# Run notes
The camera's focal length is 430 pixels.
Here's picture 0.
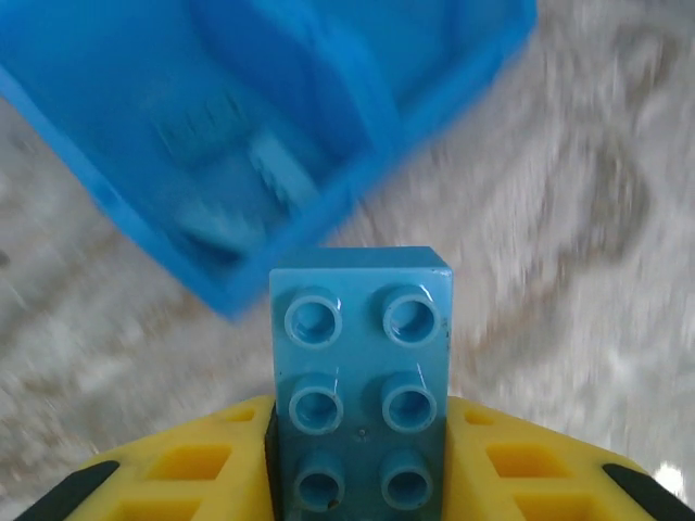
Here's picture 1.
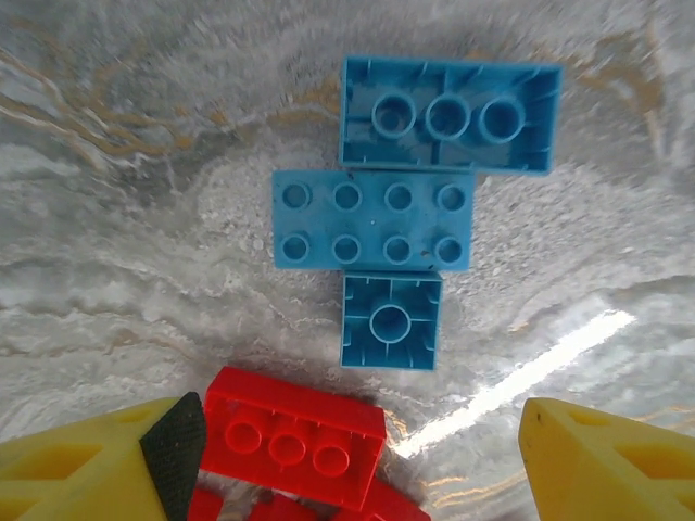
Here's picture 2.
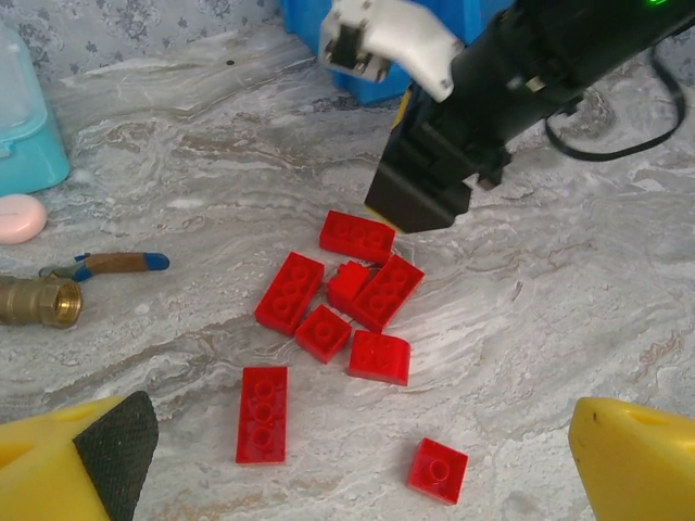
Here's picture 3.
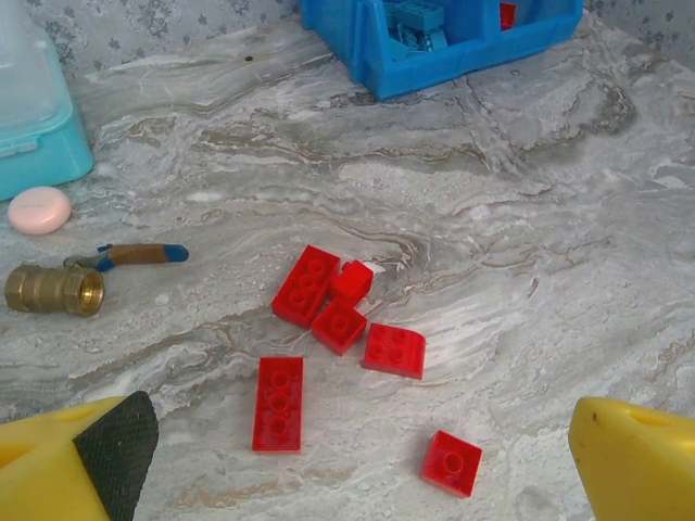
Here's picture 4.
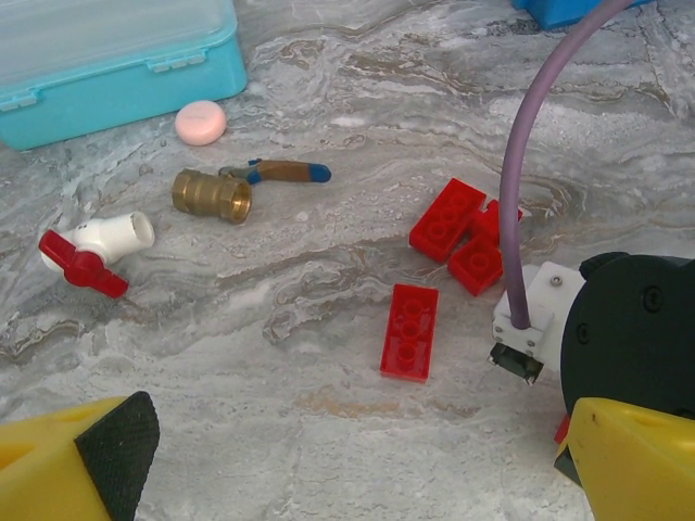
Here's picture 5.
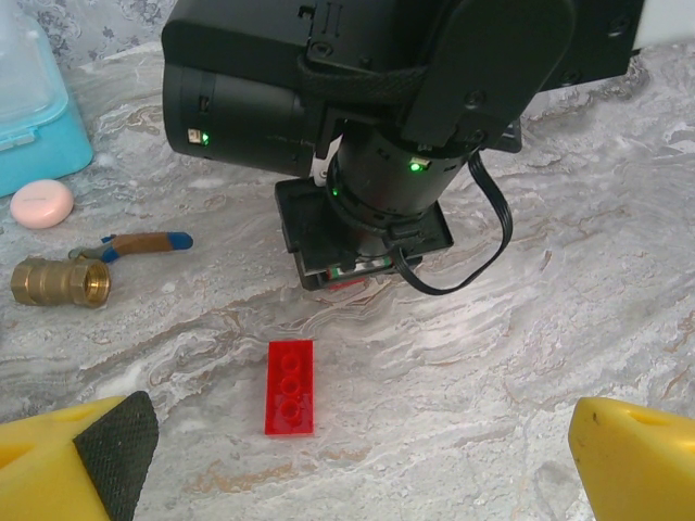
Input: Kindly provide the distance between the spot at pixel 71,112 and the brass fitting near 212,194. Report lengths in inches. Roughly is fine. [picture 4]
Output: 7 in
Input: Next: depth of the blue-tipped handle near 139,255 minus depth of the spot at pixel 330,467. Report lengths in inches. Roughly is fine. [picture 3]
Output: 3 in
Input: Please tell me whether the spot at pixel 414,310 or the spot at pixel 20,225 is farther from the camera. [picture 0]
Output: the spot at pixel 20,225
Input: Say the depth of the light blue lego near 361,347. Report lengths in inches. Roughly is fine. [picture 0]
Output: 3 in
